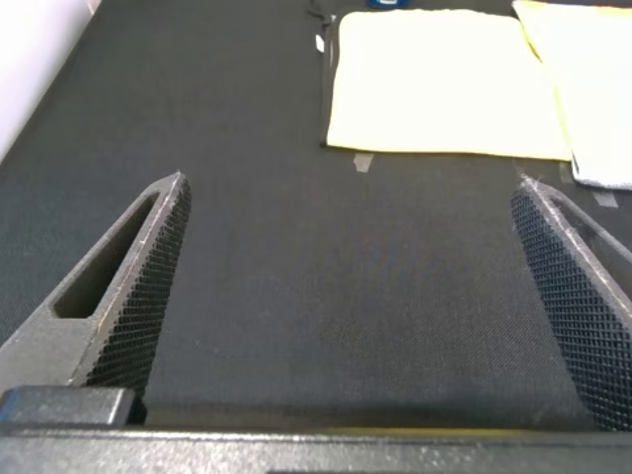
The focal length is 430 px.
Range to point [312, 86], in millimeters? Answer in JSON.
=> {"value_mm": 518}
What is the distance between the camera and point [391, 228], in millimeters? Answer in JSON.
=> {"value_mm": 381}
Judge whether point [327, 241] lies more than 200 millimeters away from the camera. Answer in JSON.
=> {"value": true}
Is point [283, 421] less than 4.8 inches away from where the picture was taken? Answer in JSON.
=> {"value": false}
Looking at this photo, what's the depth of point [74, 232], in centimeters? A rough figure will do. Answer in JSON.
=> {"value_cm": 36}
